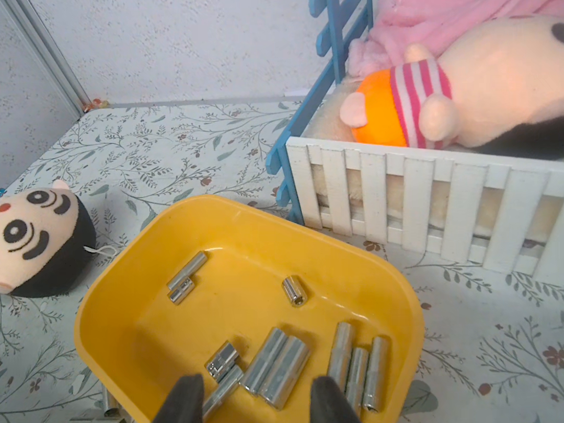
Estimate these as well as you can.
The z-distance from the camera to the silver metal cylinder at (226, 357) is 28.3cm.
